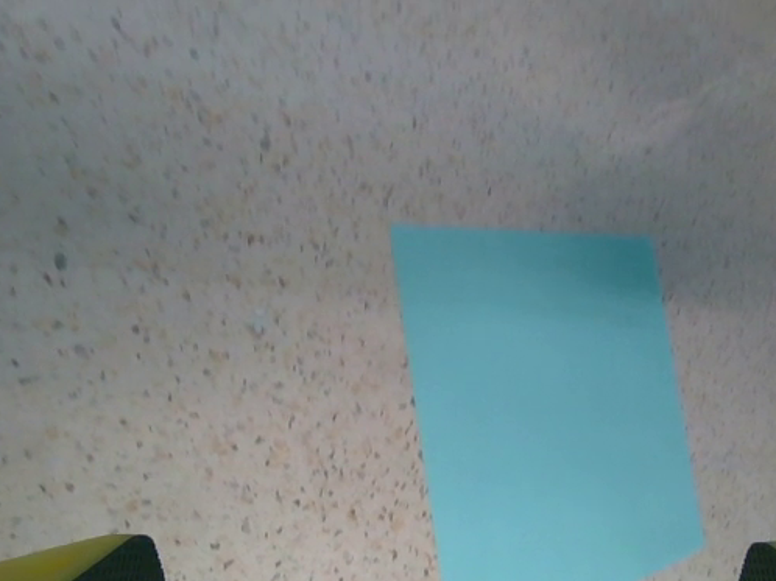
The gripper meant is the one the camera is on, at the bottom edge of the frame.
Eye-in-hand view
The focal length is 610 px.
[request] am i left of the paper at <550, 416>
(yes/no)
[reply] Yes
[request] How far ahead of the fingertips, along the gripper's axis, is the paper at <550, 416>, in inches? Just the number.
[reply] 7.3
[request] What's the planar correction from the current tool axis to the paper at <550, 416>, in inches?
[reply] 2.0 to the right, 3.8 down
